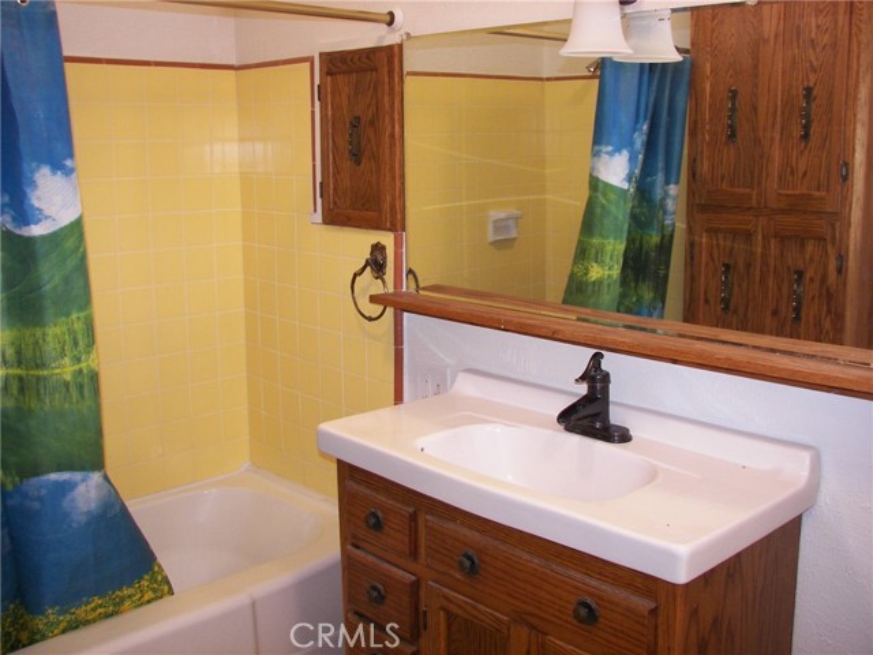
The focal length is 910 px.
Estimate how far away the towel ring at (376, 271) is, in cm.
250.5
